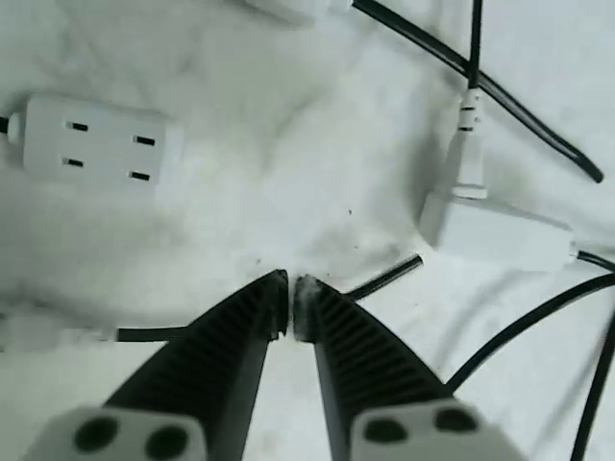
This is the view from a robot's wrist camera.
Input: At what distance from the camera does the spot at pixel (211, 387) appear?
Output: The estimated depth of the spot at pixel (211, 387) from the camera is 0.088m.
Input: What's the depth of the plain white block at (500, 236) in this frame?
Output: The plain white block at (500, 236) lies at roughly 0.162m from the camera.
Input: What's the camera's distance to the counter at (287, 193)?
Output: The z-distance from the camera to the counter at (287, 193) is 0.181m.
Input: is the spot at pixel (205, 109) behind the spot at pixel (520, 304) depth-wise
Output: Nope
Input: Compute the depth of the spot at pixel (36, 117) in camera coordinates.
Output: From the lens, the spot at pixel (36, 117) is about 0.159m away.
